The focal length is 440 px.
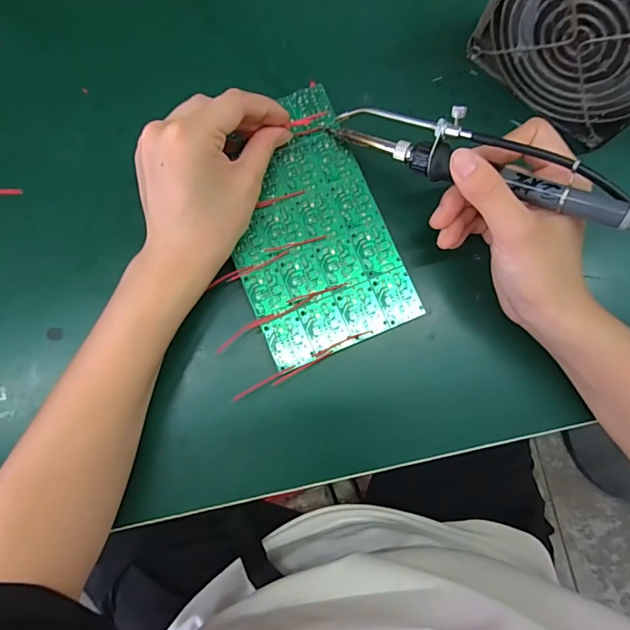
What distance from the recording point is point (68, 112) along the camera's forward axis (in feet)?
1.02

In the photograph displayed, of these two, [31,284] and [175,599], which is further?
[175,599]

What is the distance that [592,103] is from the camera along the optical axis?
0.29 m

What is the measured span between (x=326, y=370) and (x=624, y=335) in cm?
17.6

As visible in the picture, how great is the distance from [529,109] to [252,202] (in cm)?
21.7

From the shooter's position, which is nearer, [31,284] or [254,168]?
[254,168]

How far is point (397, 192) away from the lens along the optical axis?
0.31 metres

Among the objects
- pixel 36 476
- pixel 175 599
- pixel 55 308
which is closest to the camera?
pixel 36 476

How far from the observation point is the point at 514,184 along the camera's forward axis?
9.59 inches

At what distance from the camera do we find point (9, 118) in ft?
1.02

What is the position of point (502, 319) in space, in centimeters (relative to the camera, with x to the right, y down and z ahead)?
(12.6, 0.3, 29.9)

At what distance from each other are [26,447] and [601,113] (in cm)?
40.0

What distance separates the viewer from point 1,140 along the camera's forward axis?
0.31m

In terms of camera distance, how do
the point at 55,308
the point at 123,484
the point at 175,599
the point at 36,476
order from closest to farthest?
the point at 36,476, the point at 123,484, the point at 55,308, the point at 175,599

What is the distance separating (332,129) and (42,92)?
209 mm

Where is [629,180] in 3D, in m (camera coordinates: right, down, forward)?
(0.227, -0.097, 0.324)

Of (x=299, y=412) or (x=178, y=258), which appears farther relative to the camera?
(x=299, y=412)

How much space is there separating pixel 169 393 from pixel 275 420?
7.1 centimetres

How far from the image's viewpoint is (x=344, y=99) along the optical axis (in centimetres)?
32.0

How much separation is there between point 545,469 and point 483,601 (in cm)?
90.8

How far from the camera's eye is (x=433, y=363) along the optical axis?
302 millimetres

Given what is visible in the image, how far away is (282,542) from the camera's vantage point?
416mm

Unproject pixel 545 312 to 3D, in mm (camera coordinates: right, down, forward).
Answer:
(131, -1, 254)
